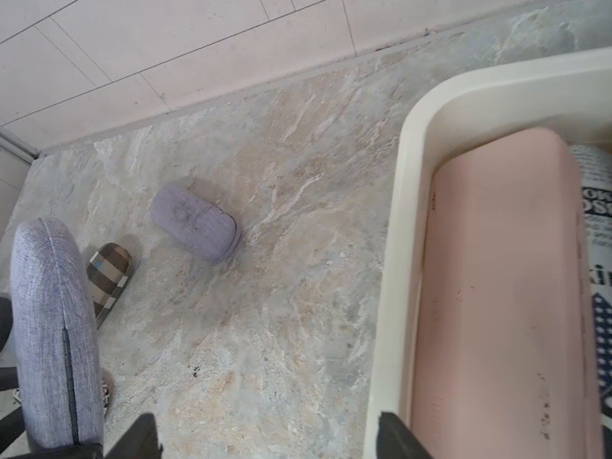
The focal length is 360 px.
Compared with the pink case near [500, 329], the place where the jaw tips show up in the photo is lower.
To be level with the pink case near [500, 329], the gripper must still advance 6.3 centimetres.
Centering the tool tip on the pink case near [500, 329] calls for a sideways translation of 10.7 centimetres to the right.
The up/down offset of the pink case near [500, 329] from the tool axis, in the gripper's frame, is 2.3 centimetres down.
